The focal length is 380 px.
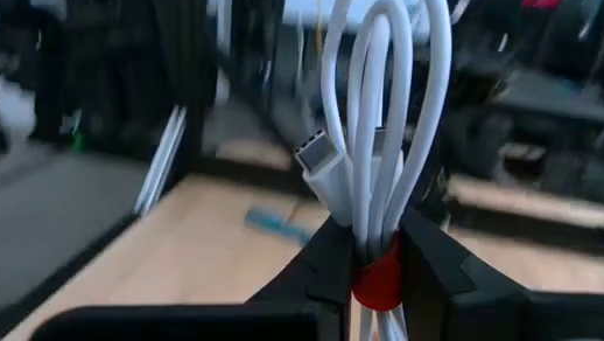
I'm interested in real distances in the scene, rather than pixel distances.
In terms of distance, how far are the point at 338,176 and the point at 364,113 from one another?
0.016 metres

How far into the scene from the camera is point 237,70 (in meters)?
0.567

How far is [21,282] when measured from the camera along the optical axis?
402 mm

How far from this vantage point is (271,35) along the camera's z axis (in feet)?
11.178

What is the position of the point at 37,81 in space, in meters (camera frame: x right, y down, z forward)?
(-0.412, -0.140, 0.617)

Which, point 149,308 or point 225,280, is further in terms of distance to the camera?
point 225,280

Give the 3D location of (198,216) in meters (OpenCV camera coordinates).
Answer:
(-0.143, 0.064, 0.543)

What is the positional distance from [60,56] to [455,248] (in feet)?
2.315

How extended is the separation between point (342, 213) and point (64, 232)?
505 millimetres

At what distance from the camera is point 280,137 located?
601 millimetres

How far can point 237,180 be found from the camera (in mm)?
632

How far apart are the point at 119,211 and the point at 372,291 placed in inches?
20.63

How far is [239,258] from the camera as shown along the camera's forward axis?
471 millimetres

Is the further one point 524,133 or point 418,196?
point 418,196

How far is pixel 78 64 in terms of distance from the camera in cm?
65.4

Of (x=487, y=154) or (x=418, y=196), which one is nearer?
(x=487, y=154)

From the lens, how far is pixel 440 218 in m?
0.566

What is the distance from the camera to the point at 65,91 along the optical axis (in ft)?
2.128

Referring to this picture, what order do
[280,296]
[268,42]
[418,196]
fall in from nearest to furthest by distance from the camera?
[280,296]
[418,196]
[268,42]

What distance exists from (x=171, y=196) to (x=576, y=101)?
102.4 cm

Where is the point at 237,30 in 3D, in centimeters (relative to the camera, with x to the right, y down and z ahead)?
(-59.0, -129.1, 349.9)

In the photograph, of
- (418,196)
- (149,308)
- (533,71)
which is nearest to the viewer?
(149,308)

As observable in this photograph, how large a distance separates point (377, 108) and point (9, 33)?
660 millimetres
